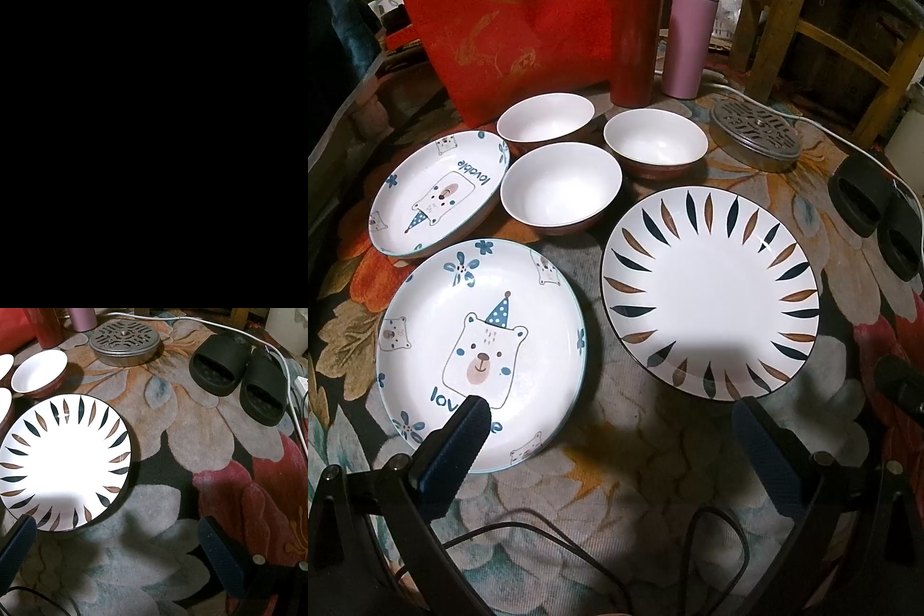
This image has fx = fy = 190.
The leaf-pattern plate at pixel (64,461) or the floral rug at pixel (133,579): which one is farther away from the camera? Comparing the leaf-pattern plate at pixel (64,461) with the floral rug at pixel (133,579), the object at greater depth is the leaf-pattern plate.
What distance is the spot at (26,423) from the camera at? In camera coordinates, the spot at (26,423) has a depth of 250 mm.
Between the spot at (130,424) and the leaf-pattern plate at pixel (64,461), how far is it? A straight line from the leaf-pattern plate at pixel (64,461) to the spot at (130,424) would be 111 mm long.
